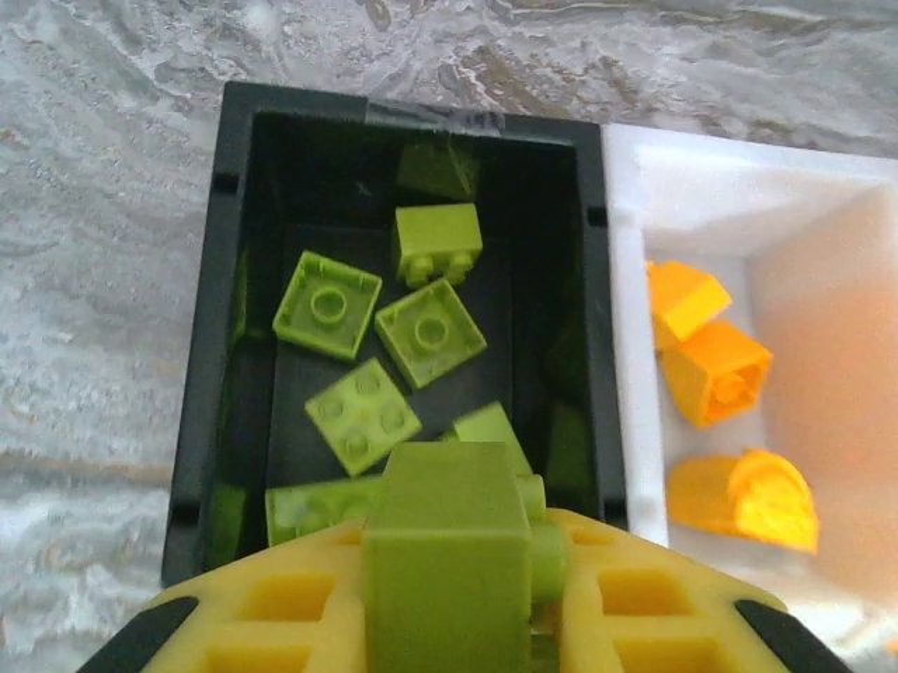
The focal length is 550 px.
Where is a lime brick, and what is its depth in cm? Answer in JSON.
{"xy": [446, 533], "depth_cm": 6.1}
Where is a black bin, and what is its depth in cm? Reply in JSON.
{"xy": [211, 309], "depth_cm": 14.6}
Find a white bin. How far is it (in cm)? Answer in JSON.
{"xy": [702, 168], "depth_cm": 19.0}
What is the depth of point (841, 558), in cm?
21.2
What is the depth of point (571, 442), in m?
0.172
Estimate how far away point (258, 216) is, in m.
0.174
